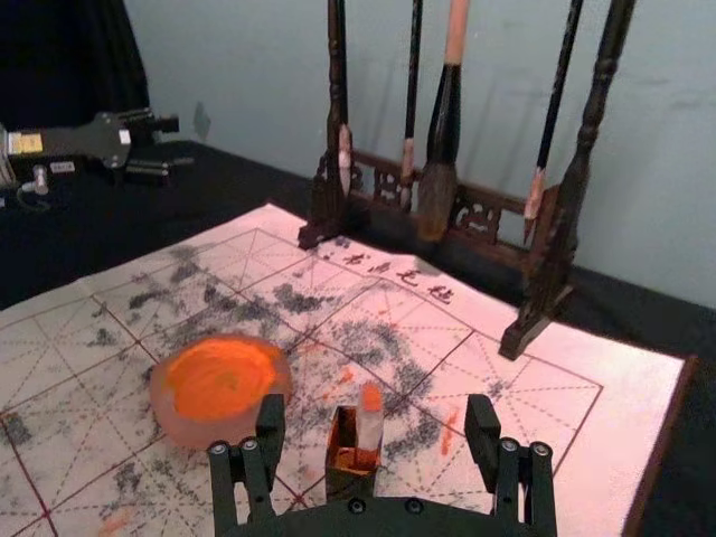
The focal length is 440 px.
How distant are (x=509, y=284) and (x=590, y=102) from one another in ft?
0.617

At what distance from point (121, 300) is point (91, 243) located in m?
0.142

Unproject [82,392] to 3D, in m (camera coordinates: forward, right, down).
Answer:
(0.315, -0.197, 0.089)

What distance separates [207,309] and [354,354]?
14.9cm

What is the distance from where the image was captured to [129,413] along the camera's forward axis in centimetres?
29.9

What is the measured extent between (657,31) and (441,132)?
0.188 metres

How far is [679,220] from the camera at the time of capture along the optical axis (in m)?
0.375

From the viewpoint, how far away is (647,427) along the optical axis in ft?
0.905

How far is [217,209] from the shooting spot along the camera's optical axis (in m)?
0.589

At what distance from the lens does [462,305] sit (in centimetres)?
39.0

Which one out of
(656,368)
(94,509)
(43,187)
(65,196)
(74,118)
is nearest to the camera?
(94,509)

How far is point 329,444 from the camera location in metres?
0.229

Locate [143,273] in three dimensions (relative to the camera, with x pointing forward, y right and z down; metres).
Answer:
(0.454, -0.219, 0.005)

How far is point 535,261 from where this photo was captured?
326mm

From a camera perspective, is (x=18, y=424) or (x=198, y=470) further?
(x=18, y=424)

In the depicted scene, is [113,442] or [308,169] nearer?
[113,442]

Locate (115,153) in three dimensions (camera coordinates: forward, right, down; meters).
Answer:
(0.396, -0.217, -0.104)

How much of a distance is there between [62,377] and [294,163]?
46.7cm

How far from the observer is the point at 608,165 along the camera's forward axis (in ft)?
1.303

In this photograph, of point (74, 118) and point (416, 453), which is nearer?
point (416, 453)

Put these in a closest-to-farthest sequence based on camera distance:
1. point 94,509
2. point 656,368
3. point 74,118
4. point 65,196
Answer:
point 94,509 < point 656,368 < point 65,196 < point 74,118

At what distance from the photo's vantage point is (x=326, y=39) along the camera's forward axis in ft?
1.869
